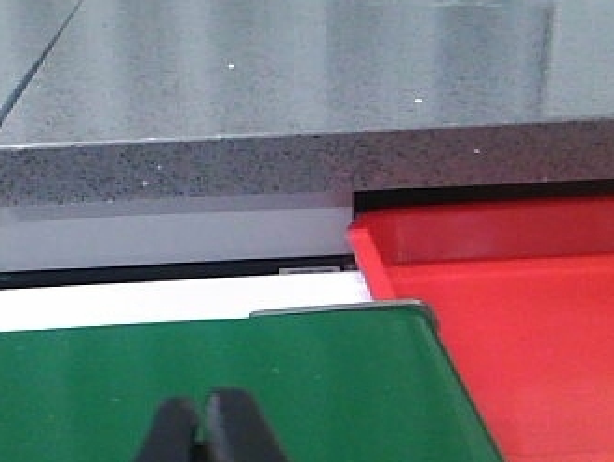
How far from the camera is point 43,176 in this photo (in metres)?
0.520

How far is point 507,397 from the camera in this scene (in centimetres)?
45.9

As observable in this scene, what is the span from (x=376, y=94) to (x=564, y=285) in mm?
164

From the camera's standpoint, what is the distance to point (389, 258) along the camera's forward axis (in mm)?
576

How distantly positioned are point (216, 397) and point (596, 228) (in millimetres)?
505

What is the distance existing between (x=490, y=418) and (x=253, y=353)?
0.450 ft

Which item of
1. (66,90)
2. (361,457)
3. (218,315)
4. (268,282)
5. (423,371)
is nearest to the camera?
(361,457)

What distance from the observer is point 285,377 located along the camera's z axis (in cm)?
35.1

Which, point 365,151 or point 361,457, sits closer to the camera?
point 361,457

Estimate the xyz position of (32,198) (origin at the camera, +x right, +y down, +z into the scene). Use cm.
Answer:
(-16.1, -1.9, 52.5)

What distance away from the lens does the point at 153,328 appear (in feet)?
1.250

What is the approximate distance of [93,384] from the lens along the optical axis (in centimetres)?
34.5

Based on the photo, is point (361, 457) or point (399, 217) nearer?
point (361, 457)

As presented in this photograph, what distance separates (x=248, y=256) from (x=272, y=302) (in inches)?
1.80

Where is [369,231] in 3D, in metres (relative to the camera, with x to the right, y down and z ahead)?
(0.037, 0.000, 0.561)

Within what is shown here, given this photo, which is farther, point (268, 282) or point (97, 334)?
point (268, 282)

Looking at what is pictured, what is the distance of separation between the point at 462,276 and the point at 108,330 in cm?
25.9

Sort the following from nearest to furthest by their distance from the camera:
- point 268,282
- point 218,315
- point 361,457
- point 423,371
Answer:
point 361,457 < point 423,371 < point 218,315 < point 268,282

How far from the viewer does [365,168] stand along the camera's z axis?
54.4 centimetres

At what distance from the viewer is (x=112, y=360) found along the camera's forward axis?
360 mm

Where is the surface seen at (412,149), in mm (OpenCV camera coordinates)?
(60, -47, 541)

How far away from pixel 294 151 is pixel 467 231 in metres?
0.122

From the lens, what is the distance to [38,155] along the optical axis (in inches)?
20.27
